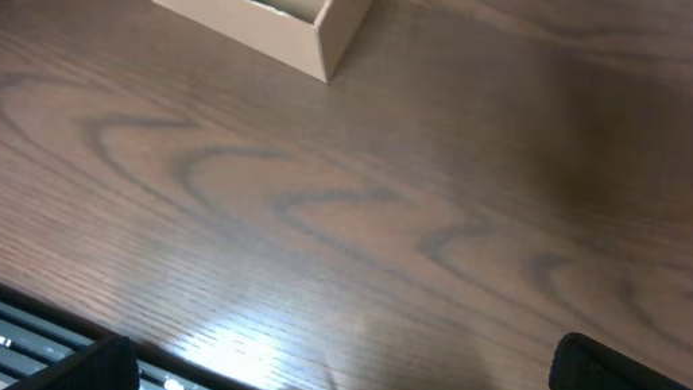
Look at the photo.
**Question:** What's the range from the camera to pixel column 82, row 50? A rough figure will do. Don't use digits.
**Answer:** forty-two centimetres

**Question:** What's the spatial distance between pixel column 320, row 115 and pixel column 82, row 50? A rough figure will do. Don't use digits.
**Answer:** twenty-four centimetres

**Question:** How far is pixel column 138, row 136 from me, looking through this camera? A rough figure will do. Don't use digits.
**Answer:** forty-one centimetres

